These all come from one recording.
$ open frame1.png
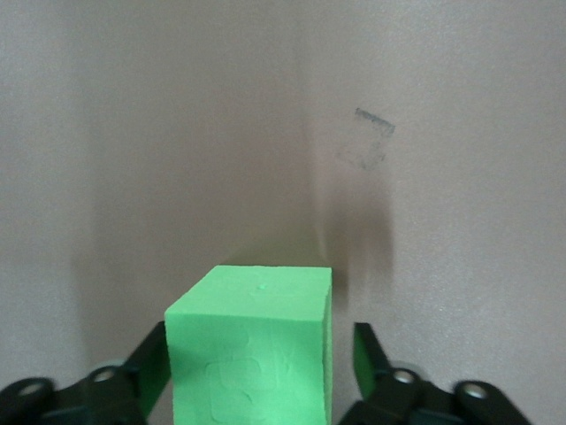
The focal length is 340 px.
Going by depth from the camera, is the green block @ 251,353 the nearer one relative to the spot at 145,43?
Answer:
Yes
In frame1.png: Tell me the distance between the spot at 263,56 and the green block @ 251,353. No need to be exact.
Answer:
My estimate is 130 mm.
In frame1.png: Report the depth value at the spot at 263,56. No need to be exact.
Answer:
That's 161 mm.
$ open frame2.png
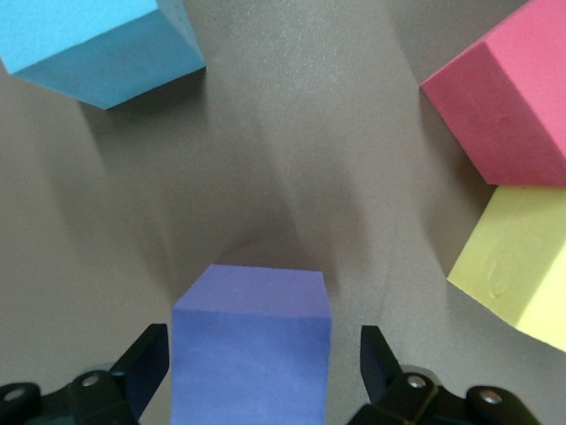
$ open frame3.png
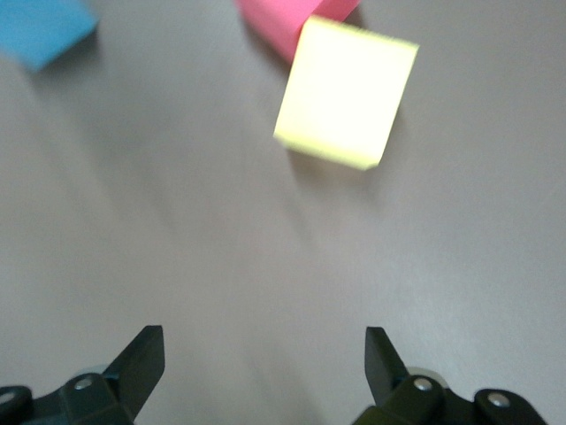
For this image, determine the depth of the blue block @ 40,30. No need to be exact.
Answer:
About 230 mm from the camera.
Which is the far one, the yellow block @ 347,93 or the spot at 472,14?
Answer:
The spot at 472,14 sits farther back.
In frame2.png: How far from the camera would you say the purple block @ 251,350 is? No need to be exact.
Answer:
Estimated at 126 mm.
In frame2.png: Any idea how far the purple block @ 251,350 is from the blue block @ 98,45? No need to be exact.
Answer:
They're about 123 mm apart.
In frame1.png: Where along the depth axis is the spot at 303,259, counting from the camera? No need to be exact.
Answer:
Its depth is about 175 mm.
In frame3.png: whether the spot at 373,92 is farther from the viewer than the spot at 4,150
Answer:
No
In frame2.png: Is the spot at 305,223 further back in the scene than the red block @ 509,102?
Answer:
Yes
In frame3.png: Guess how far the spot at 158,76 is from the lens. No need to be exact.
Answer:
Around 250 mm.
